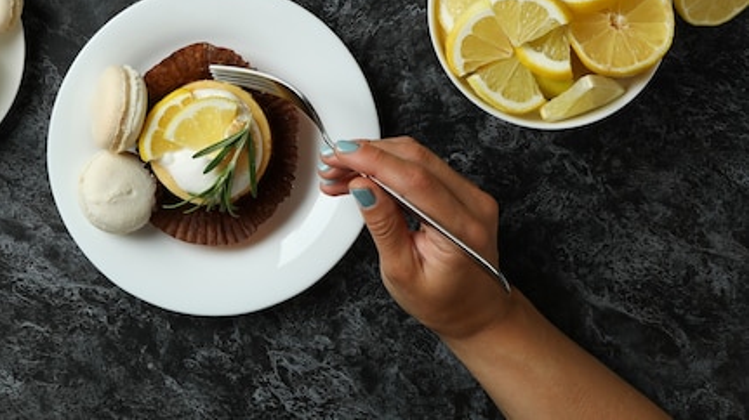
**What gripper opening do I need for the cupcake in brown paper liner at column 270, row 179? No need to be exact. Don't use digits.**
Twelve centimetres

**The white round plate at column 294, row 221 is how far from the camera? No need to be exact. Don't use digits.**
Ninety-eight centimetres

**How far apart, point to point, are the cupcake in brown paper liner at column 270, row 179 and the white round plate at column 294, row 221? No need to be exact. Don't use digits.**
Three centimetres

